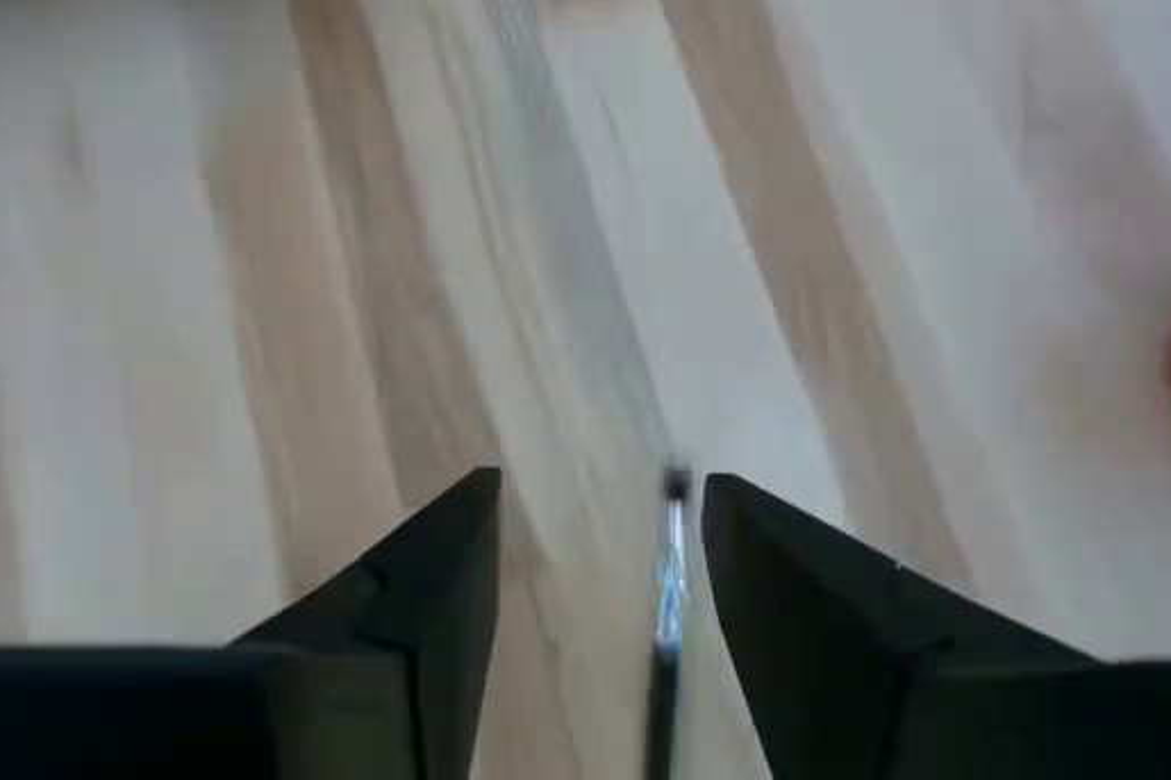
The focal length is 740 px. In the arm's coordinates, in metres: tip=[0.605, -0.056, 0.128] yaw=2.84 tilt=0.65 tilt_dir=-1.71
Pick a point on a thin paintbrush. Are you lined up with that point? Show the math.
Thin paintbrush: pixel (669, 558)
Where the gripper would land, going straight down: (621, 543)
Error right in the picture ≈ 0.015 m
Error up in the picture ≈ -0.005 m
Picture right, in the arm's axes = (cos(yaw), sin(yaw)) = (cos(2.84), sin(2.84)) = (-0.955, 0.297)
Picture up, in the arm's axes = (-sin(yaw), cos(yaw)) = (-0.297, -0.955)
Move = error right × picture right + error up × picture up = 0.015 × (-0.955, 0.297) + (-0.005) × (-0.297, -0.955) = (-0.013, 0.009) m
Target = tip + move = (0.605, -0.056) + (-0.013, 0.009) = (0.592, -0.047) m
Length of the move = √((-0.013)² + 0.009²) = 0.016 m
Lined up (within 0.02 m)? 0.016 < 0.02, so yes
